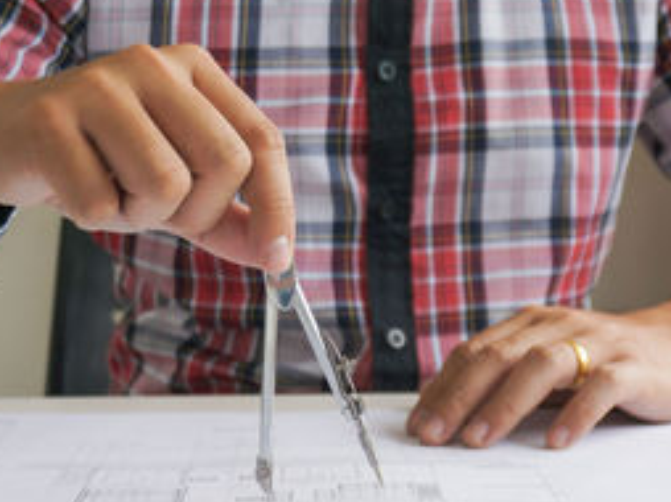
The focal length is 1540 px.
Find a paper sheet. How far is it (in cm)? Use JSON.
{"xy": [315, 490], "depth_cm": 74.6}
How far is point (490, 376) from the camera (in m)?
0.855
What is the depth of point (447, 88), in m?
1.127
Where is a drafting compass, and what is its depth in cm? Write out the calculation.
Location: (326, 363)
Opposite edges: (273, 495), (286, 270)
Size in the image = √((286 - 273)² + (495 - 270)²) = 225 px
Real size ≈ 10.7 cm
Distance = focal length × real size / size in the image = 1540 × 10.7 / 225 = 73.2 cm
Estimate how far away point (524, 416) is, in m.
0.848
